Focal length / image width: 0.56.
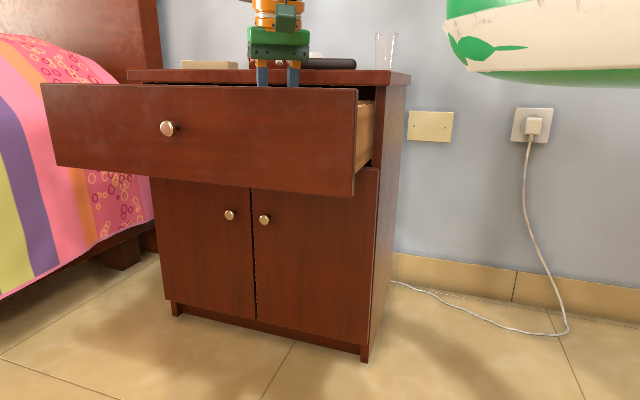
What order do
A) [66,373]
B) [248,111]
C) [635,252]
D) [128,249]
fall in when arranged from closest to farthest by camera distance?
[248,111] < [66,373] < [635,252] < [128,249]

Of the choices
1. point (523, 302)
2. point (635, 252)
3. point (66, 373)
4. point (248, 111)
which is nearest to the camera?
point (248, 111)

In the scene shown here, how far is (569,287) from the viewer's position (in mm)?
980

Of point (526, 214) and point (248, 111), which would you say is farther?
point (526, 214)

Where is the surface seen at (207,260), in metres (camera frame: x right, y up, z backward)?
(-0.258, -0.139, -0.840)

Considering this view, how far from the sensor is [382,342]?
875mm

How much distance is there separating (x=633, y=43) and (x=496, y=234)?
975mm

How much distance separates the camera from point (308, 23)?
3.298 feet

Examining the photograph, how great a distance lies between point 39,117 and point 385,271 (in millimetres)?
880

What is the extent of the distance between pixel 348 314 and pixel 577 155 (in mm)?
679

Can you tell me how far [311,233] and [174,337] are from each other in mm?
450

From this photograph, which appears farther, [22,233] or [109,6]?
[109,6]

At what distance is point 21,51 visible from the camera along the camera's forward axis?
0.881 metres

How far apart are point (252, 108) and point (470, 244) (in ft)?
2.625

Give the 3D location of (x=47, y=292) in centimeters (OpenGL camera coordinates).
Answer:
(-78.7, -26.7, -105.9)

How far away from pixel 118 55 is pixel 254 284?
0.834 metres

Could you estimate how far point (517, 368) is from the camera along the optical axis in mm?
800

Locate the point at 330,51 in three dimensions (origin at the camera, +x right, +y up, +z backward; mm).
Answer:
(29, 409, -1008)

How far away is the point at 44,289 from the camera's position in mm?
1074

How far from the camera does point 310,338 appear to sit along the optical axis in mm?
861

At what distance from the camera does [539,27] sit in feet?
0.485

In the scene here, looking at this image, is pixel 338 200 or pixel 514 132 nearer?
pixel 338 200

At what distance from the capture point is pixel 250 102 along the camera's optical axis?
476 millimetres
